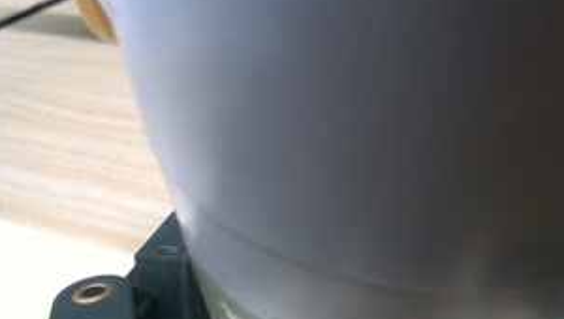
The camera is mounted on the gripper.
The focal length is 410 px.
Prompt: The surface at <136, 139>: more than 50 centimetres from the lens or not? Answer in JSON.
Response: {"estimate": false}

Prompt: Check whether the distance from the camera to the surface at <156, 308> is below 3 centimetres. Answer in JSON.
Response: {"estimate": false}

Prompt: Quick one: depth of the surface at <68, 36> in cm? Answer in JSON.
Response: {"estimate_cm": 35.2}

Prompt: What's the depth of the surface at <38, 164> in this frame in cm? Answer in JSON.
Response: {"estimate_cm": 22.2}

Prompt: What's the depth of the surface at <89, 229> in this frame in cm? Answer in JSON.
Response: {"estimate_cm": 18.4}

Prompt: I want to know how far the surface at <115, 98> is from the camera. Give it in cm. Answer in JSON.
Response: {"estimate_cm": 26.8}

